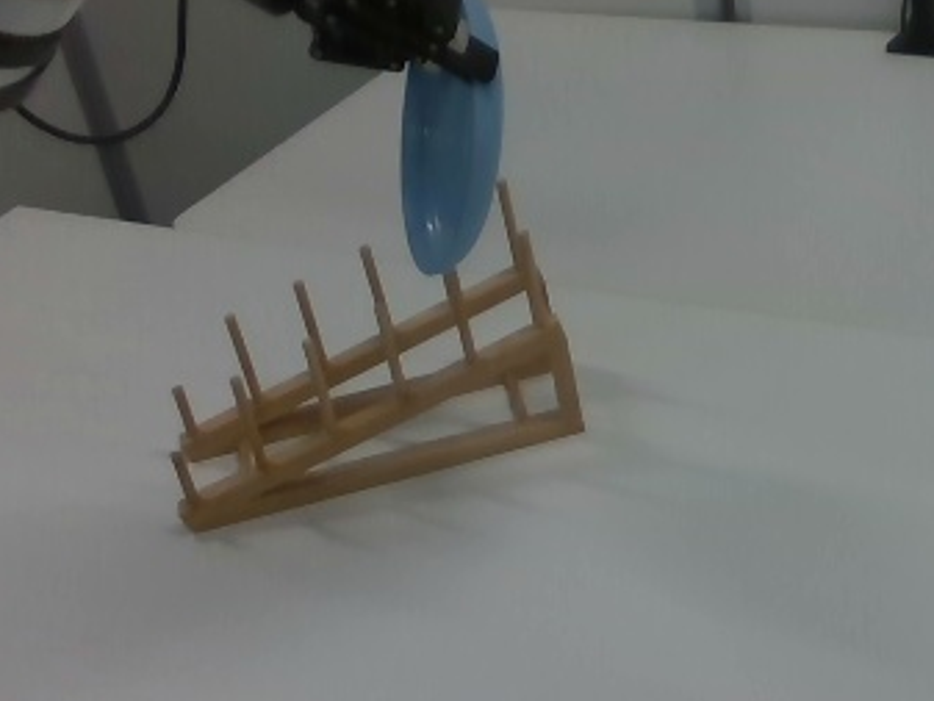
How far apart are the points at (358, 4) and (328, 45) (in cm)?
6.4
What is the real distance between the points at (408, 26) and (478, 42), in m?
0.050
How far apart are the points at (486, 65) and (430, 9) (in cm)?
6.1
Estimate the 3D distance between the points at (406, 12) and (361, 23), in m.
0.029
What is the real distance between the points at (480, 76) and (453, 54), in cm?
3.0
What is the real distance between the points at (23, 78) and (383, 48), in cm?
21.7
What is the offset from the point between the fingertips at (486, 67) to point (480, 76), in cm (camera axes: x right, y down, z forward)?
-0.3, 0.5, 0.0
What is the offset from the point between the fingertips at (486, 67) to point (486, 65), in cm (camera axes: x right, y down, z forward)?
0.2, 0.1, -1.4
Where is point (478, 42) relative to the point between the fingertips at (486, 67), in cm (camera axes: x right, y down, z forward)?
-0.3, -1.1, -2.1
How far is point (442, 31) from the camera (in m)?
1.013
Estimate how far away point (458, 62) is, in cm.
103.2
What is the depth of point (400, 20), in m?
0.993
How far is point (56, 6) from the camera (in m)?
0.849
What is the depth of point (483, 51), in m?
1.030
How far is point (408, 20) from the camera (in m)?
0.997
